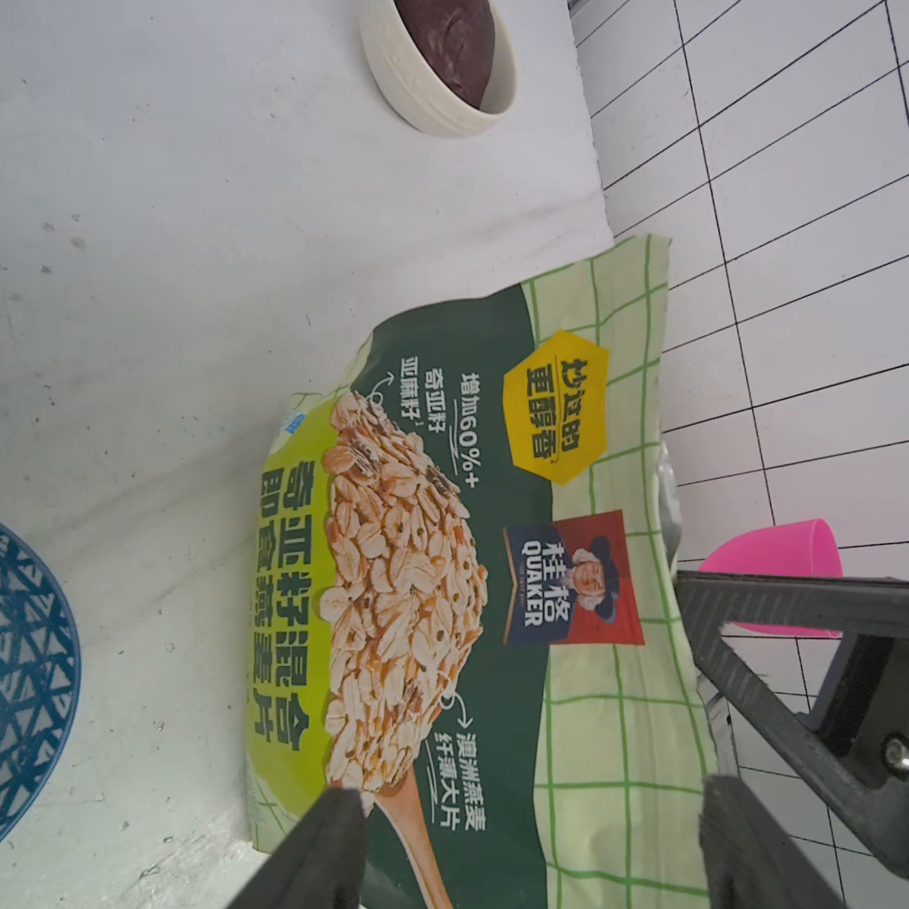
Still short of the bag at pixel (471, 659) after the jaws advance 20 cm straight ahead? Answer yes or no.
No.
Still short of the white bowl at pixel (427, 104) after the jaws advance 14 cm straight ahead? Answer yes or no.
Yes.
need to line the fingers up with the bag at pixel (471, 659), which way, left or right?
It's left for the bag at pixel (471, 659).
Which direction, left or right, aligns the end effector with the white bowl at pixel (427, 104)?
Left!
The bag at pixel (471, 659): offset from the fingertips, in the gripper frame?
In the end effector's own frame, reaching the bag at pixel (471, 659) takes a move of 1.3 cm to the left, 4.1 cm down and 7.8 cm forward.
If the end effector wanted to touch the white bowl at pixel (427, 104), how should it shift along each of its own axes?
You'd move 5.1 cm to the left, 13.5 cm up and 34.3 cm forward.
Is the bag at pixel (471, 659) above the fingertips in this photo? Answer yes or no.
Yes.
